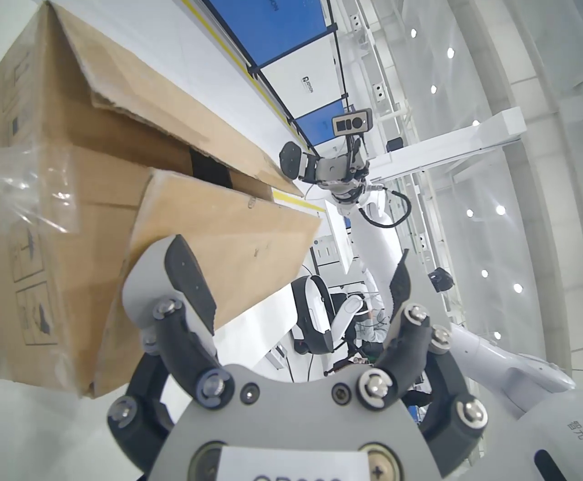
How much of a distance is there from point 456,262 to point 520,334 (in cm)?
227.1

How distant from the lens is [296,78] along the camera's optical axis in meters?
2.85

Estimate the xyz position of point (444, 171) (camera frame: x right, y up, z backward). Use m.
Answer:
(4.342, 2.053, -6.264)

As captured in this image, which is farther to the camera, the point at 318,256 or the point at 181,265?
the point at 318,256

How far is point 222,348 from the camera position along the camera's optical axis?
1.321 ft

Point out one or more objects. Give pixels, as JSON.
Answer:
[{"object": "box wall", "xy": [54, 292]}]

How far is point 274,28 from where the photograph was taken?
2130mm

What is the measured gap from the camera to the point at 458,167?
19.393ft

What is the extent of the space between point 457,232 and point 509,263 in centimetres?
152.8

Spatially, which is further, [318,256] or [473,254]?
[473,254]

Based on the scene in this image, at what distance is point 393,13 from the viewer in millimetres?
5005

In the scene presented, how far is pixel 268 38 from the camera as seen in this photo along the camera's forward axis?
7.279ft

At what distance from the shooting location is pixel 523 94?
354.2 cm

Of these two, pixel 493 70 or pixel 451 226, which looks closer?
pixel 493 70

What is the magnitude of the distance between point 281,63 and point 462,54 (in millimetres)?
4441

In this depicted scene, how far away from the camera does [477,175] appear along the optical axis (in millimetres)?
5376

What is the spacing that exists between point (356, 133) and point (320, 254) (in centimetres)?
290.8

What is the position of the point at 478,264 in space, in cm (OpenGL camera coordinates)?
(514.7, -68.7, -594.6)
